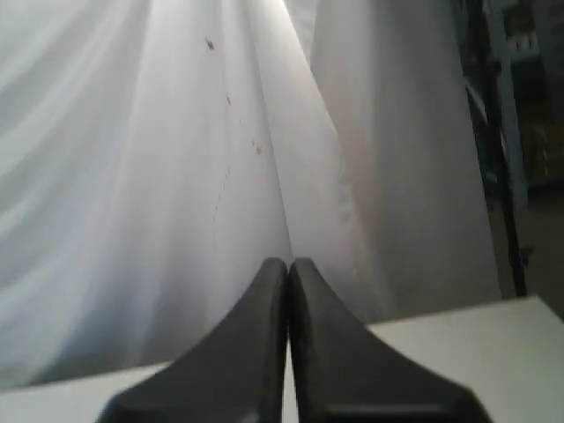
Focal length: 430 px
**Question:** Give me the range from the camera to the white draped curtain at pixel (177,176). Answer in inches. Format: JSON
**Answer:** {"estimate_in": 33.2}

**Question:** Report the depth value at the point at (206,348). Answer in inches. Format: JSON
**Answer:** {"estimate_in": 2.9}

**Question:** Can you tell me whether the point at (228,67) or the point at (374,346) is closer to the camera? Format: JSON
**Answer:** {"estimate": "point at (374,346)"}

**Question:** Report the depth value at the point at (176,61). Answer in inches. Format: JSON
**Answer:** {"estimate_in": 31.4}

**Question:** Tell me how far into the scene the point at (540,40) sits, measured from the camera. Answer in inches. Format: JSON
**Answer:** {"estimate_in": 104.8}

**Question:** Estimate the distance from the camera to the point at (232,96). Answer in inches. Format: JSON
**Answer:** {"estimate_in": 31.2}

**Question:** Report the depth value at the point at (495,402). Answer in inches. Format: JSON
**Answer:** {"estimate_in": 21.3}

